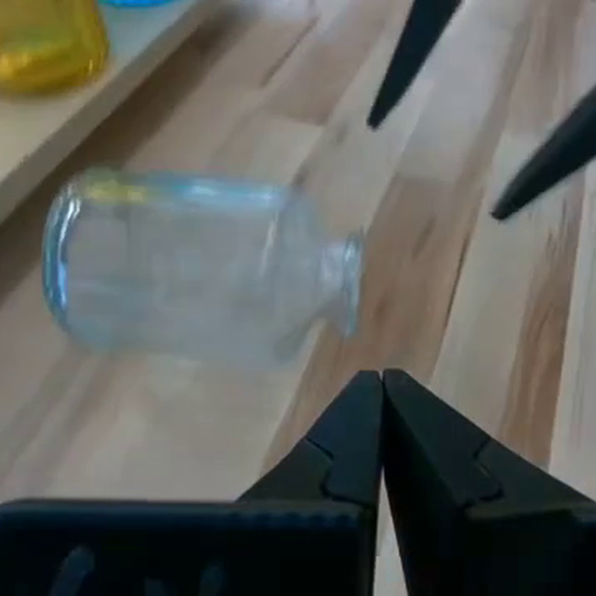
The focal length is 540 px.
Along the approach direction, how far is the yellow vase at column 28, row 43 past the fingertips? 135 mm
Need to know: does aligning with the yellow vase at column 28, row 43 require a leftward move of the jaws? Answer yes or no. yes
